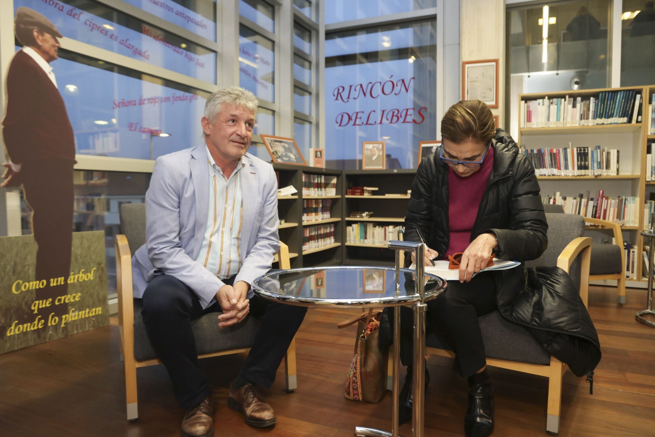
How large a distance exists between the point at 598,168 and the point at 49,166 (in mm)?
4498

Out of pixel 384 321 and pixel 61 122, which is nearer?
pixel 384 321

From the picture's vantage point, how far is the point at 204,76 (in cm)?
416

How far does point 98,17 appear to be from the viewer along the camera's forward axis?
10.3 feet

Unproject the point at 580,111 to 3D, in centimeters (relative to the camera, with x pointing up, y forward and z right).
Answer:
(101, 436, 239)

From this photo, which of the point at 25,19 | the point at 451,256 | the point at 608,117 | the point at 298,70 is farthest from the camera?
the point at 298,70

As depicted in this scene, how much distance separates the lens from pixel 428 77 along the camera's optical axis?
5.52 metres

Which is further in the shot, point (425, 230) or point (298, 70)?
point (298, 70)

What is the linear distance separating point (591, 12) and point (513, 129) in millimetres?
1395

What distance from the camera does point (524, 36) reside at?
16.4 ft

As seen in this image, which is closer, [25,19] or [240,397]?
[240,397]

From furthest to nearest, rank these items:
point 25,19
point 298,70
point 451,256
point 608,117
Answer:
point 298,70
point 608,117
point 25,19
point 451,256

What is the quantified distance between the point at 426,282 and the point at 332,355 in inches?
49.7

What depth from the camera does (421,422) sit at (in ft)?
4.10

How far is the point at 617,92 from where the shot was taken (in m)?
4.25

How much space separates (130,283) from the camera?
69.0 inches

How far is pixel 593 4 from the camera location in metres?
4.77

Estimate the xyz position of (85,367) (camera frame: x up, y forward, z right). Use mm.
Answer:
(-749, 2320, -1218)

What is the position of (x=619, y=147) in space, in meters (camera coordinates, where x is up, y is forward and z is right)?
(0.70, 4.53, 2.87)

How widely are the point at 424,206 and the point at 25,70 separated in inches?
90.8

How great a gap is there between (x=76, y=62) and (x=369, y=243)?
3.31 metres

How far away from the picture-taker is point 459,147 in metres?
1.75

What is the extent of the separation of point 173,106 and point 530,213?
3003 mm
